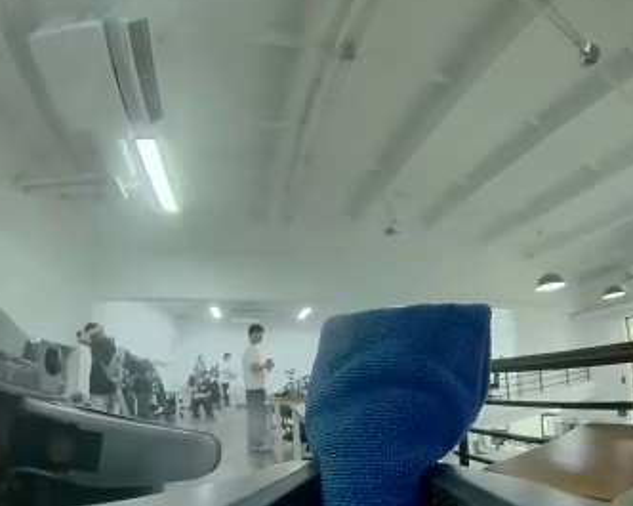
sensor-to-blue cloth at <380, 484> distance	7 cm
camera depth of the spot at pixel <281, 201>	401 cm
estimated depth of the spot at pixel <132, 117>	207 cm
which farther the spot at pixel <477, 62> vs the spot at pixel <206, 264>	the spot at pixel <206, 264>
camera depth of the spot at pixel <609, 371>	422 cm
depth of the spot at pixel <206, 86>	255 cm
the blue cloth at <380, 484> → the spot at pixel <206, 86> length	311 cm
